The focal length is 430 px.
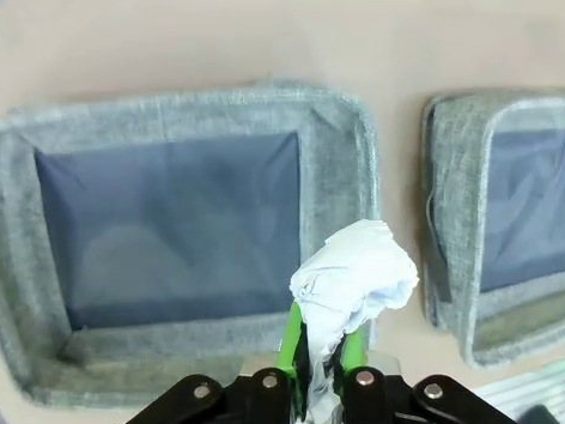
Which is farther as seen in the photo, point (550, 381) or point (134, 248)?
point (550, 381)

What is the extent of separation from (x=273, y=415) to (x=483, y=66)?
34.1 centimetres

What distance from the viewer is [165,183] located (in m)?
0.32

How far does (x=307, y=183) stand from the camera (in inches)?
13.16

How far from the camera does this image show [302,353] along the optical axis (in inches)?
4.83

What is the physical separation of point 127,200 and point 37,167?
0.08 meters

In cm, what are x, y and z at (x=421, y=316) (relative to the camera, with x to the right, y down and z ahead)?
(13.3, 10.0, 39.2)

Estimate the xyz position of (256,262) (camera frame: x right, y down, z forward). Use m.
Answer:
(-0.021, 0.041, 0.350)

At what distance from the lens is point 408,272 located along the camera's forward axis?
13.4 centimetres

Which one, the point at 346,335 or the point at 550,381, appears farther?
the point at 550,381

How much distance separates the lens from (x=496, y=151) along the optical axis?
0.35 metres

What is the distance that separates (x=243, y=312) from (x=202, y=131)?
154 mm

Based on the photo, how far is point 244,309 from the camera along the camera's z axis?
14.19 inches

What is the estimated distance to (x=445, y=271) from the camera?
1.095 feet

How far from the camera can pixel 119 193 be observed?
32.2cm

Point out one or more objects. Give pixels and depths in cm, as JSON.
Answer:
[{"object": "crumpled white paper wad", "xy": [354, 272], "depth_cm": 13.2}]

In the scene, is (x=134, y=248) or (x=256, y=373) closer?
(x=256, y=373)

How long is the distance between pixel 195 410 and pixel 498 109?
0.816 ft
